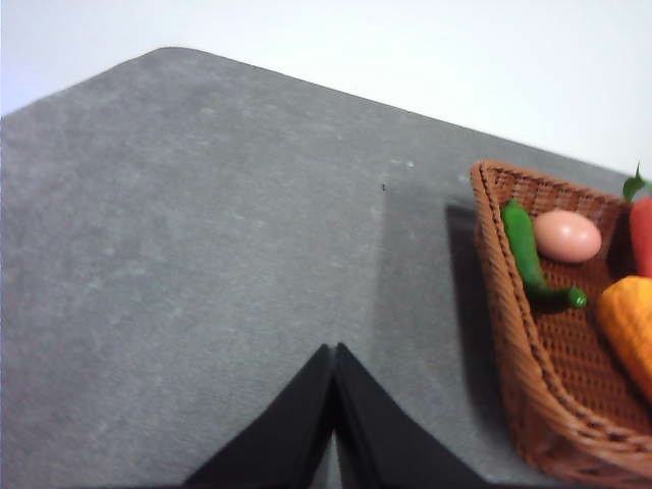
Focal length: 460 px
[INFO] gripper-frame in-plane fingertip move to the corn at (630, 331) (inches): right: 7.6, down: 3.5
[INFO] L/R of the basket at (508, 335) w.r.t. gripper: right
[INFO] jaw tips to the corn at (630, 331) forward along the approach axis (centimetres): 16.2
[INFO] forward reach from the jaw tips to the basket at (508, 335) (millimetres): 102
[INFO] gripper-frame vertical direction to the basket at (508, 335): down
